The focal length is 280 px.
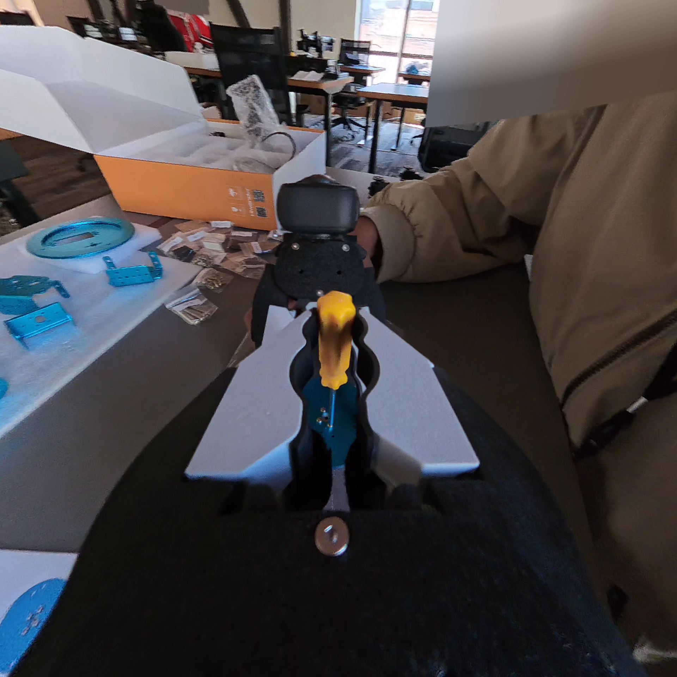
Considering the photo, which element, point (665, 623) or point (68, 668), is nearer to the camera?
point (68, 668)

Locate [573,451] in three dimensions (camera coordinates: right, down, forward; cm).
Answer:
(20.2, 9.7, 24.4)

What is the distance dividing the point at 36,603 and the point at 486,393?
347 millimetres

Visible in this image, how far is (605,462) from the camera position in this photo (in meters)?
0.221

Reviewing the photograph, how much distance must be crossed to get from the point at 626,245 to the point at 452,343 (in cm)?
15.9

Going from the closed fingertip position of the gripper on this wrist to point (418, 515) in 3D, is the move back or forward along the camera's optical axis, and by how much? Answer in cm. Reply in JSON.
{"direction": "back", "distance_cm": 10.0}

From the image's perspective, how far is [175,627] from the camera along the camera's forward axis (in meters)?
0.040

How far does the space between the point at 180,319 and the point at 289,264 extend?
0.171 metres

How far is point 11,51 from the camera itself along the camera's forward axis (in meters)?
0.527

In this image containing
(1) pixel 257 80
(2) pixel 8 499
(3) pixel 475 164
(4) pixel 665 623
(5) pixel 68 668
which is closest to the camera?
(5) pixel 68 668

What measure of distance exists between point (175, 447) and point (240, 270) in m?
0.349

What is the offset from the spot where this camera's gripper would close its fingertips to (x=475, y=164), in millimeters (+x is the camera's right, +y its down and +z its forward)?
(180, -215, 222)

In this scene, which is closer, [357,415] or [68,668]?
[68,668]

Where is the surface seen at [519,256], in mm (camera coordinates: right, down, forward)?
(271, -123, 425)

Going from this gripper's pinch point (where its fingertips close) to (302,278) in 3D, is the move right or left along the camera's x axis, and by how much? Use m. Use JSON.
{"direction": "left", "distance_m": 0.029}

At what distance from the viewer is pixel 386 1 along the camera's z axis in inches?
169.80

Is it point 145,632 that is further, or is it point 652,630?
point 652,630

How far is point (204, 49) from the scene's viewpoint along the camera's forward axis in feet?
10.010

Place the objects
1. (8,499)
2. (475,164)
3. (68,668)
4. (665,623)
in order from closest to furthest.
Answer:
(68,668) < (665,623) < (8,499) < (475,164)

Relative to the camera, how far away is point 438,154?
2.049 m

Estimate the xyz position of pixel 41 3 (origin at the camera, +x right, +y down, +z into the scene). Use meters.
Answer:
(-4.903, -5.532, 4.693)

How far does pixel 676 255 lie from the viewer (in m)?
0.196

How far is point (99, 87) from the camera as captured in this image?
646mm

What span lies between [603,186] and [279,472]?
13.89 inches

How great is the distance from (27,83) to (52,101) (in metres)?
0.029

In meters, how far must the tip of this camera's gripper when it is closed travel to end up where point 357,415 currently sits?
0.125

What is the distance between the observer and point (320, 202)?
5.86 inches
